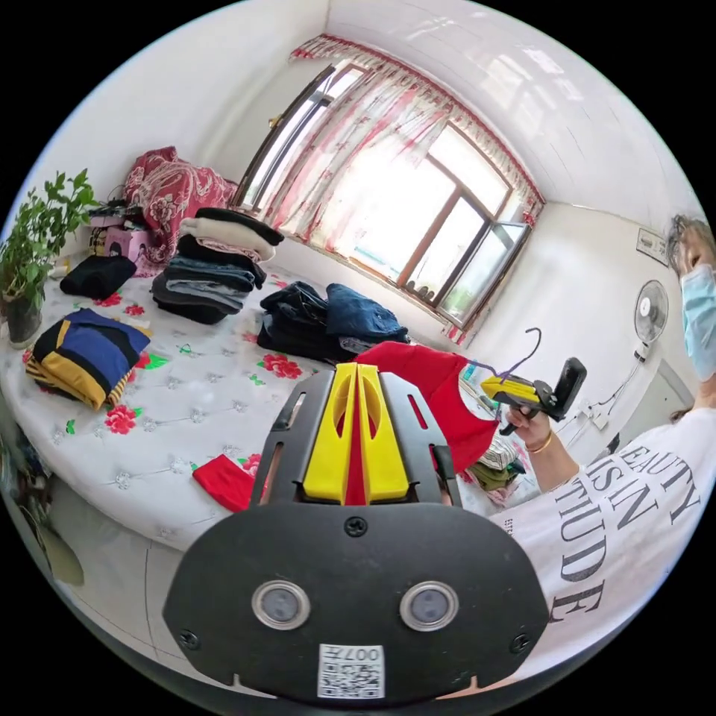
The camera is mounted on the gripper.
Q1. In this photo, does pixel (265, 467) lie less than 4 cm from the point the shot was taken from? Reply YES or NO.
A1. NO.

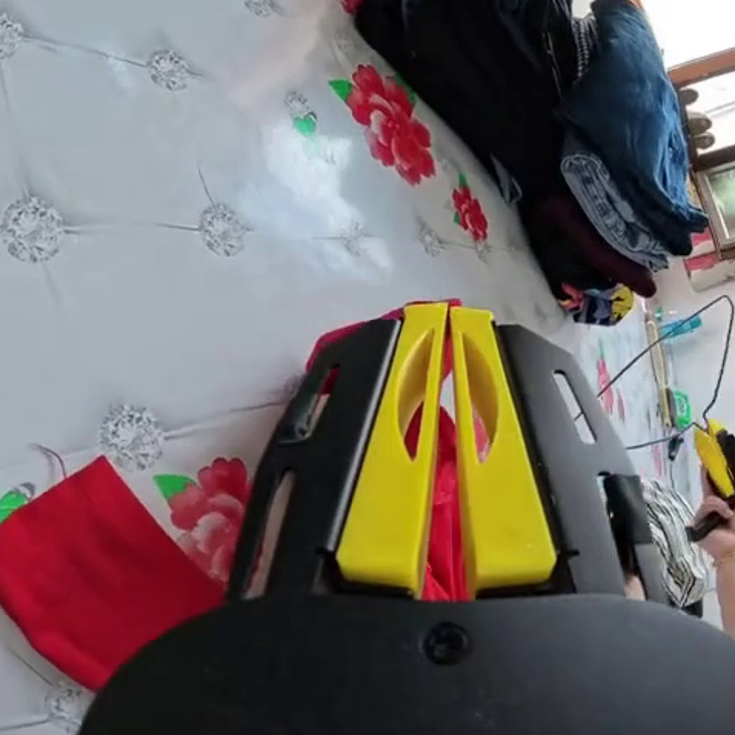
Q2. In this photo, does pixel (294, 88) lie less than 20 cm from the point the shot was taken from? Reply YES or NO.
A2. NO.

